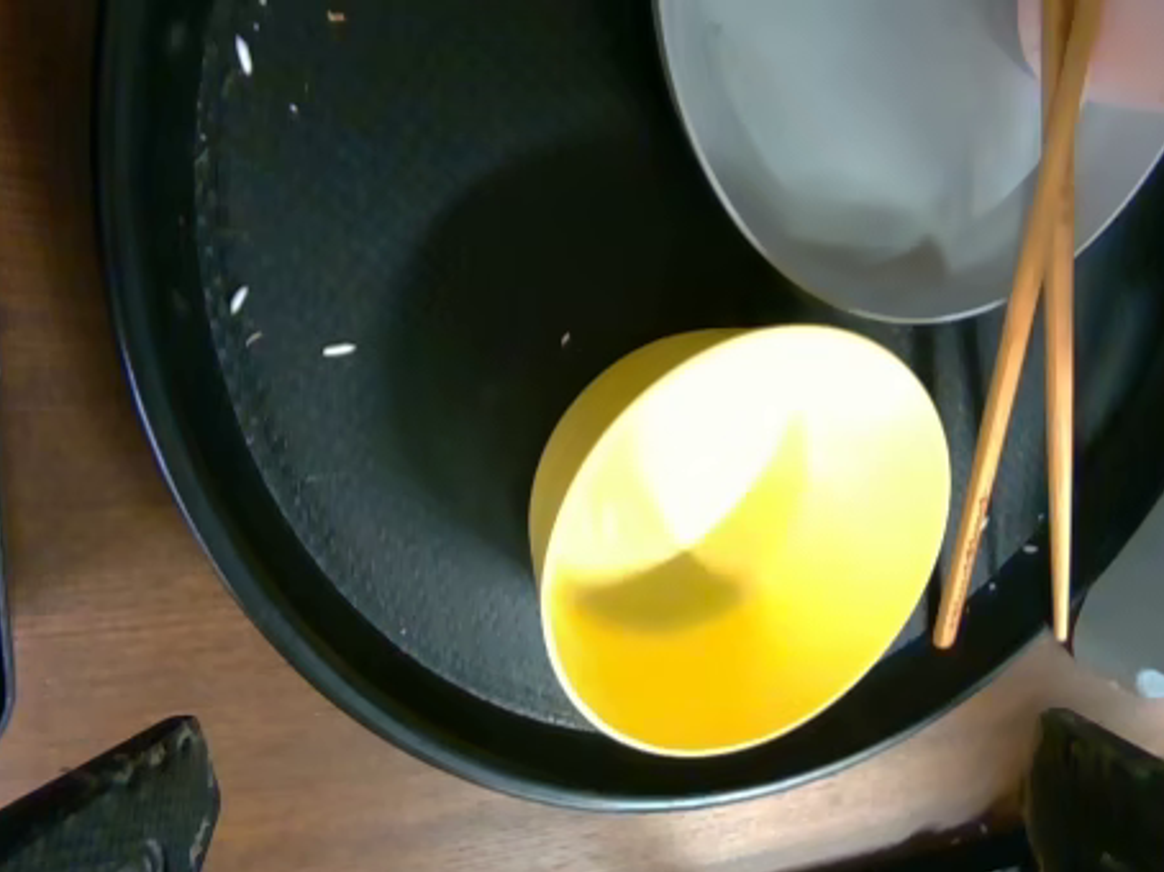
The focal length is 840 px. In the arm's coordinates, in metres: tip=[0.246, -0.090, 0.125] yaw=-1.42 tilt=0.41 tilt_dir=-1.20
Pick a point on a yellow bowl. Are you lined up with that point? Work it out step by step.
Yellow bowl: at (739, 488)
Where the gripper would land: (415, 419)
Offset right in the picture ≈ 0.096 m
Offset up in the picture ≈ -0.033 m
Picture right, in the arm's axes = (cos(yaw), sin(yaw)) = (cos(-1.42), sin(-1.42)) = (0.150, -0.989)
Picture up, in the arm's axes = (-sin(yaw), cos(yaw)) = (0.989, 0.150)
Move = offset right · picture right + offset up · picture up = 0.096 · (0.150, -0.989) + (-0.033) · (0.989, 0.150) = (-0.018, -0.100) m
Target = tip + move = (0.246, -0.090) + (-0.018, -0.100) = (0.228, -0.190) m
Length of the move = √((-0.018)² + (-0.100)²) = 0.102 m
Lined up (within 0.02 m)? 0.102 ≥ 0.02, so no
